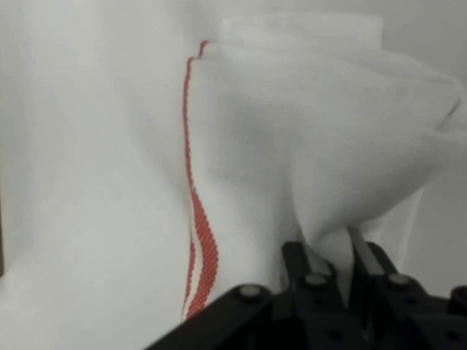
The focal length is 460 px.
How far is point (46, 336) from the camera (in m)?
0.253
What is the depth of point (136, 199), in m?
0.216
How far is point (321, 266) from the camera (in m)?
0.142
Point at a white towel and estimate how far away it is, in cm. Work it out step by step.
Location: (330, 124)
Opposite edges: (187, 165), (445, 165)
Span in the image = 445 − 187 = 258 px
Real span ≈ 9.0 cm
Distance from the camera = focal length × real span ÷ span in the image = 460 × 9.0 ÷ 258 = 16.0 cm
